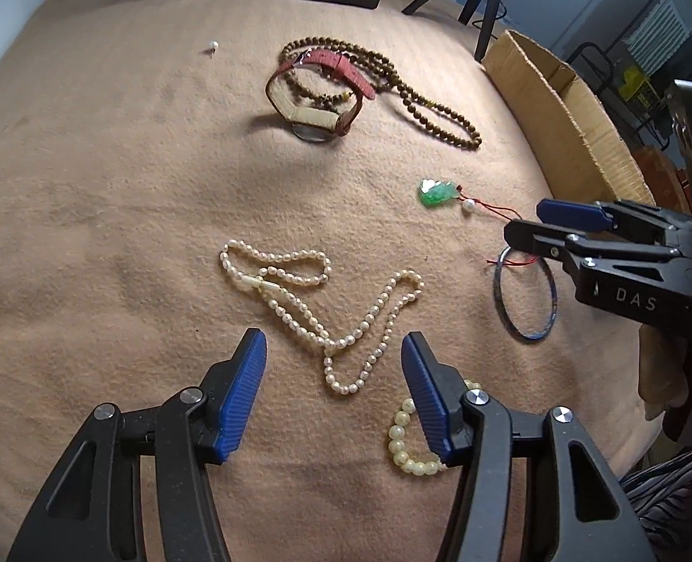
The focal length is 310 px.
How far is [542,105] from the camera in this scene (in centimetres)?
21.0

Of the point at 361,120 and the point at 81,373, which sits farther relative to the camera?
the point at 361,120

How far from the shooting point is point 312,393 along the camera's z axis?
14.0 cm

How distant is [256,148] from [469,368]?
181 mm

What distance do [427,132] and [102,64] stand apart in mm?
290

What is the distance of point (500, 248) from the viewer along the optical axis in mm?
196

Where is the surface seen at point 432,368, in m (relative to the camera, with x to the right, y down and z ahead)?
(0.027, 0.028, 0.093)

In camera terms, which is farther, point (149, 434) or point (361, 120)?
point (361, 120)

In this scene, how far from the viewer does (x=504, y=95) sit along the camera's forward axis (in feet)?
0.854

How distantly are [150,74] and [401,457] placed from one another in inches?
12.08

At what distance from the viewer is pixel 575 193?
0.670ft

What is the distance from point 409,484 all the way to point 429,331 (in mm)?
87

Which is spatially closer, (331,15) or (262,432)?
(262,432)

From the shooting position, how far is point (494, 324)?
0.583 ft

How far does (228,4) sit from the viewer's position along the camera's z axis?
8.24 inches

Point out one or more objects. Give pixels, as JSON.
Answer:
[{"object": "pearl necklace", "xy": [323, 331]}]

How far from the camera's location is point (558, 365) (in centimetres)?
18.6

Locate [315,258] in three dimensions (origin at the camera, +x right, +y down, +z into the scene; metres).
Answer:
(-0.016, -0.012, 0.158)
